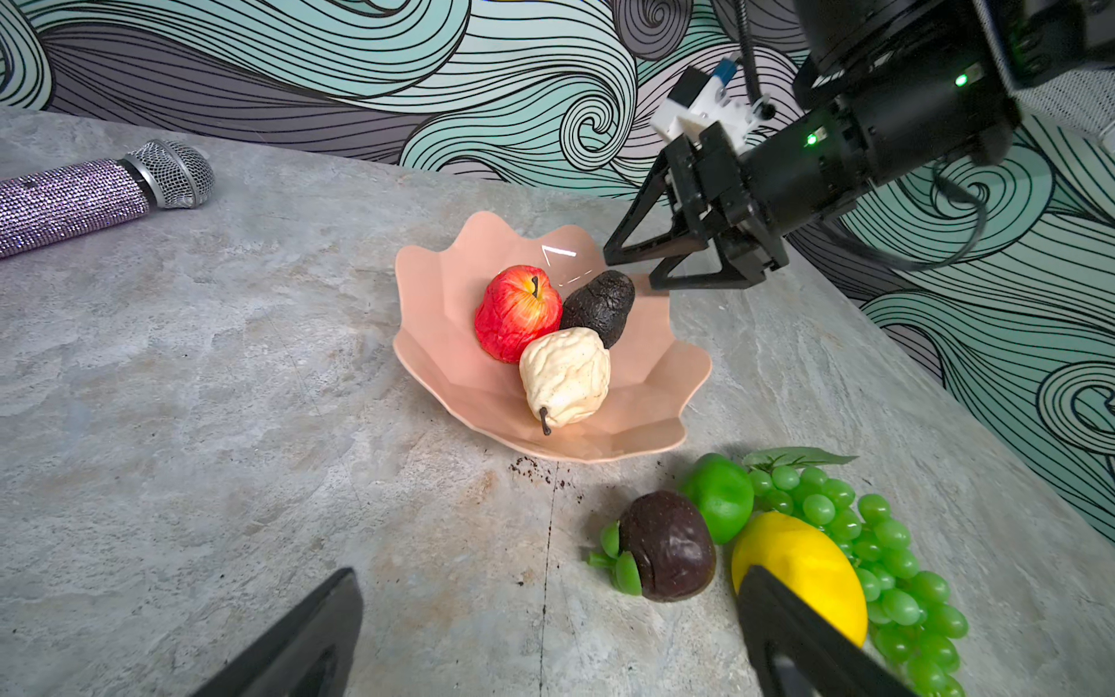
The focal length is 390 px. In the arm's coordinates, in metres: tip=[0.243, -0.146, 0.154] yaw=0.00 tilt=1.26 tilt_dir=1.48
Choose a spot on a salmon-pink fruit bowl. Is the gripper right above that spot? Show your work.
Salmon-pink fruit bowl: at (659, 369)
Spot straight below the gripper: (460, 684)
Gap right in the image ≈ 0.136 m
Gap up in the image ≈ 0.202 m
Image right, in the arm's axes = (cos(yaw), sin(yaw)) = (cos(0.00), sin(0.00)) = (1.000, 0.000)
Image up, in the arm's axes = (-sin(yaw), cos(yaw)) = (0.000, 1.000)
Move = gap right × image right + gap up × image up = 0.136 × (1.000, 0.000) + 0.202 × (0.000, 1.000) = (0.136, 0.202) m
Goal = tip + move = (0.243, -0.146) + (0.136, 0.202) = (0.379, 0.056) m
Distance to move = √(0.136² + 0.202²) = 0.244 m
Lined up (within 0.02 m)? 0.244 ≥ 0.02, so no
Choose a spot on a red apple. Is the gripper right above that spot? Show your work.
Red apple: at (520, 308)
Spot straight below the gripper: (460, 684)
Gap right in the image ≈ 0.005 m
Gap up in the image ≈ 0.202 m
Image right, in the arm's axes = (cos(yaw), sin(yaw)) = (cos(0.00), sin(0.00)) = (1.000, 0.000)
Image up, in the arm's axes = (-sin(yaw), cos(yaw)) = (0.000, 1.000)
Move = gap right × image right + gap up × image up = 0.005 × (1.000, 0.000) + 0.202 × (0.000, 1.000) = (0.005, 0.202) m
Goal = tip + move = (0.243, -0.146) + (0.005, 0.202) = (0.248, 0.056) m
Distance to move = √(0.005² + 0.202²) = 0.202 m
Lined up (within 0.02 m)? 0.202 ≥ 0.02, so no
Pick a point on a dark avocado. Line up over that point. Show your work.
Dark avocado: at (598, 308)
Spot straight below the gripper: (460, 684)
Gap right in the image ≈ 0.067 m
Gap up in the image ≈ 0.216 m
Image right, in the arm's axes = (cos(yaw), sin(yaw)) = (cos(0.00), sin(0.00)) = (1.000, 0.000)
Image up, in the arm's axes = (-sin(yaw), cos(yaw)) = (0.000, 1.000)
Move = gap right × image right + gap up × image up = 0.067 × (1.000, 0.000) + 0.216 × (0.000, 1.000) = (0.067, 0.216) m
Goal = tip + move = (0.243, -0.146) + (0.067, 0.216) = (0.310, 0.070) m
Distance to move = √(0.067² + 0.216²) = 0.226 m
Lined up before moving (within 0.02 m)? 0.226 ≥ 0.02, so no
